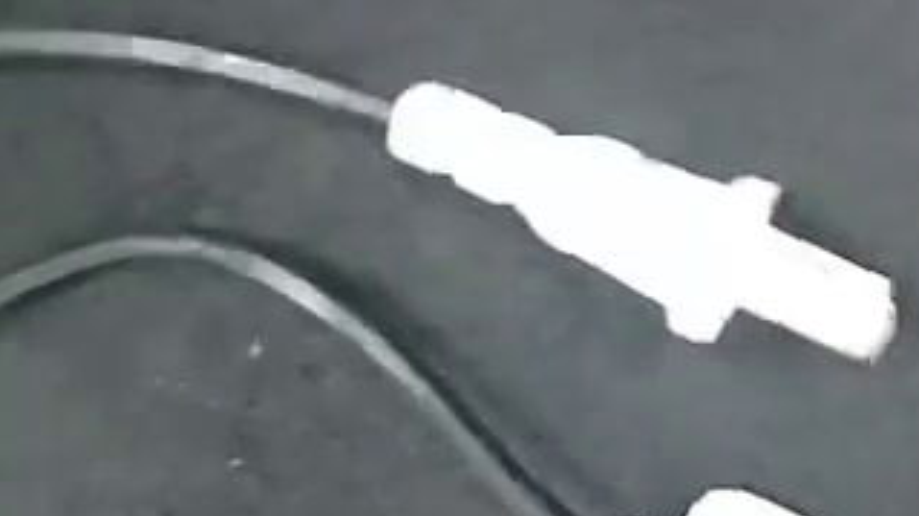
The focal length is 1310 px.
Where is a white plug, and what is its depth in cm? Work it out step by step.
Position in the image: (692, 240)
Edges: (406, 164), (894, 310)
Apparent size = √((894 - 406)² + (310 - 164)²) = 509 px
Actual size ≈ 5.8 cm
Distance from the camera = focal length × actual size / apparent size = 1310 × 5.8 / 509 = 14.9 cm
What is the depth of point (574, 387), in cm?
16.0
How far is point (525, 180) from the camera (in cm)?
14.6
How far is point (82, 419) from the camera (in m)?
0.166
